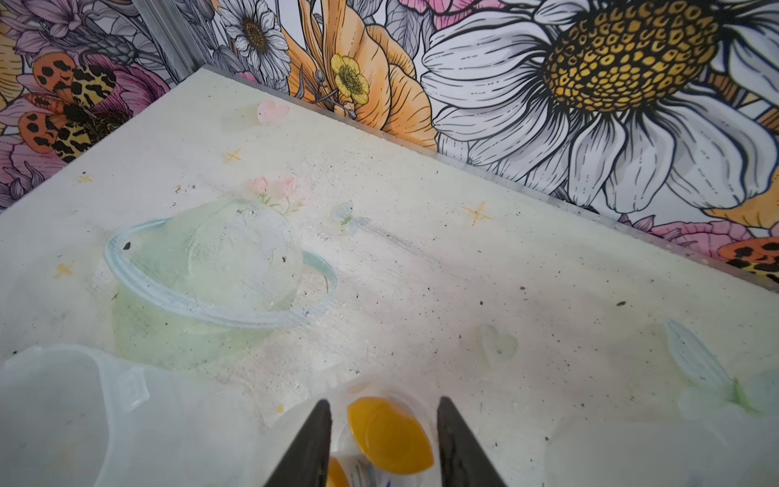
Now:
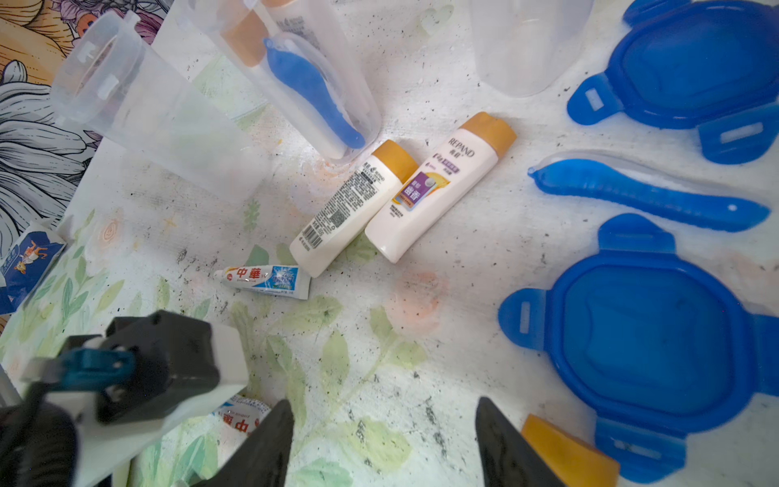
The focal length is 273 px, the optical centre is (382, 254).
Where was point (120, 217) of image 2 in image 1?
out of view
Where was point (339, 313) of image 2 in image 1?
out of view
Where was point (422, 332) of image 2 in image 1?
out of view
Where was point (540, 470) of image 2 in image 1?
on the gripper
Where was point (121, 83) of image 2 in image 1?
out of view
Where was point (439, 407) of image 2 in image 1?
out of view
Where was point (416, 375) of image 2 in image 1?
out of view
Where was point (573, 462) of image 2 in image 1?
out of view
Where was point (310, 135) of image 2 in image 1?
out of view
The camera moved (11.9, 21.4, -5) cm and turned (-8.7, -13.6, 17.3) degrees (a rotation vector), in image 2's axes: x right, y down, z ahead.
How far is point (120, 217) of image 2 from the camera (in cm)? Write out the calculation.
Same point in image 1: out of view, so can't triangulate
Estimated depth: about 40.1 cm
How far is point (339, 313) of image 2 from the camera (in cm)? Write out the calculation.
Same point in image 1: out of view, so can't triangulate
Estimated depth: about 22.2 cm
